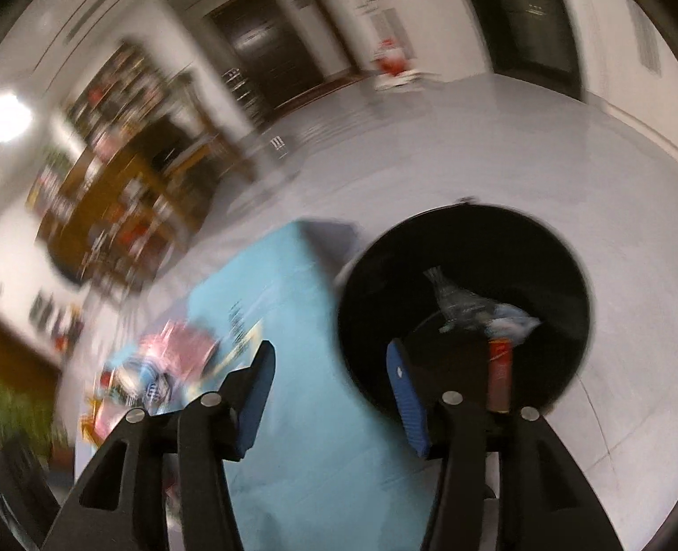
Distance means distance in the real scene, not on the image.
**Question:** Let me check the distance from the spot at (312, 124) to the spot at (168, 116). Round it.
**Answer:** 4 ft

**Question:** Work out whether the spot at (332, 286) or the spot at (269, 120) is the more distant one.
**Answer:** the spot at (269, 120)

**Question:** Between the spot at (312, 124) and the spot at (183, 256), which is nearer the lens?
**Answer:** the spot at (183, 256)

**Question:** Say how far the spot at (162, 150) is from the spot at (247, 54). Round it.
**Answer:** 9 ft

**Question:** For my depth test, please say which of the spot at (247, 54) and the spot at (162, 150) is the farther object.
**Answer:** the spot at (247, 54)

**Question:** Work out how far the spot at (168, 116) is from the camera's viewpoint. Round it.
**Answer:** 5 ft

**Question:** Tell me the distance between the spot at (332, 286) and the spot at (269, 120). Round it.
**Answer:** 12 ft

